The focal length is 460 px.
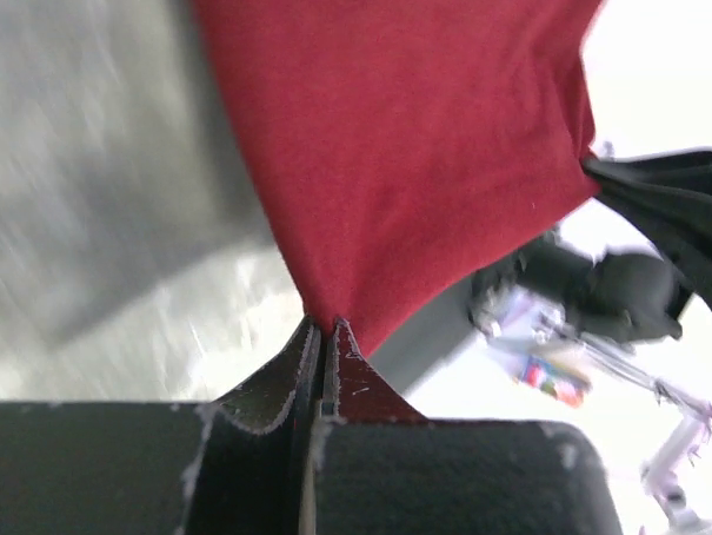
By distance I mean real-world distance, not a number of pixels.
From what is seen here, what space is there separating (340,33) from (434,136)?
3.00 inches

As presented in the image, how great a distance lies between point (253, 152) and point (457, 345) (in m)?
0.369

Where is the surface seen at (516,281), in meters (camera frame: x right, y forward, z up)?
(0.162, 0.470, -0.014)

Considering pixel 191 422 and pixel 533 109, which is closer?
pixel 191 422

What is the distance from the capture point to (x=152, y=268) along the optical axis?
6.14 inches

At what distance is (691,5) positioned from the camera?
1.738 feet

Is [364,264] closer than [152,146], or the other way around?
[152,146]

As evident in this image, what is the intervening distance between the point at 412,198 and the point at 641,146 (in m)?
0.566

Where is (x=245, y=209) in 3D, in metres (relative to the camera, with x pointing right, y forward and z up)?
(-0.043, 0.177, 0.022)

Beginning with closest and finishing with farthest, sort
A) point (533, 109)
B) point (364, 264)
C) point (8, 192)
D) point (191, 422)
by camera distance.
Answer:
point (191, 422)
point (8, 192)
point (364, 264)
point (533, 109)

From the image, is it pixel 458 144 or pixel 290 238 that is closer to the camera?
pixel 290 238

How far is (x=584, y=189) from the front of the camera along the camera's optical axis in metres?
0.287

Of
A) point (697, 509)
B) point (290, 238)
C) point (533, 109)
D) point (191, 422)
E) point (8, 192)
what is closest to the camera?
point (191, 422)

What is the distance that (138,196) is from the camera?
141 millimetres

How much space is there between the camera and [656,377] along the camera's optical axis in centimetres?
68.5

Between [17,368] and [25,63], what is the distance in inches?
3.40

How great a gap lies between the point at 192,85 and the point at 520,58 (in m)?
0.203

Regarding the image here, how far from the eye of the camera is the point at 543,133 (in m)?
0.284

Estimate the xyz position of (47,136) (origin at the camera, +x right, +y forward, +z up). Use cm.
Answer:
(-7.8, 11.5, 3.3)

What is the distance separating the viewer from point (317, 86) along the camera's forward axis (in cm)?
17.0

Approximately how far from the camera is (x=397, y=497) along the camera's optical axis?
0.030 meters

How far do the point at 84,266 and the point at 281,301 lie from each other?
3.82 inches

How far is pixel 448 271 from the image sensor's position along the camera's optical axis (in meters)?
0.219
